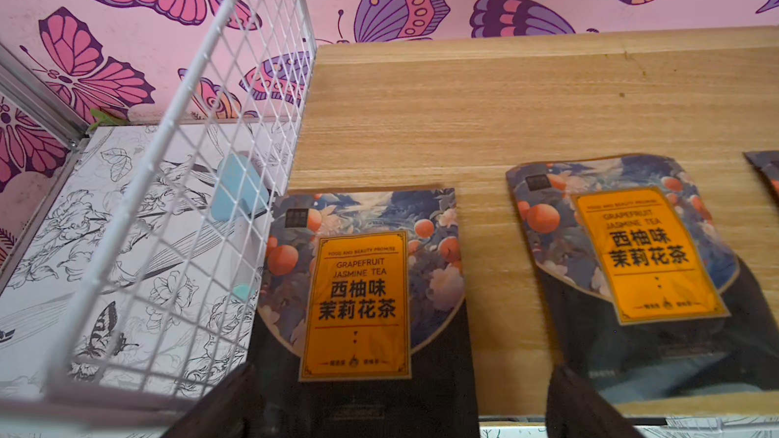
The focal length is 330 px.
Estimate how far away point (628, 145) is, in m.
0.165
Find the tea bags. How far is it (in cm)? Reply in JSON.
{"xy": [652, 263], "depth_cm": 12.7}
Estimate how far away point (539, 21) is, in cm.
44.0
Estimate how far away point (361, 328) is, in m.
0.124
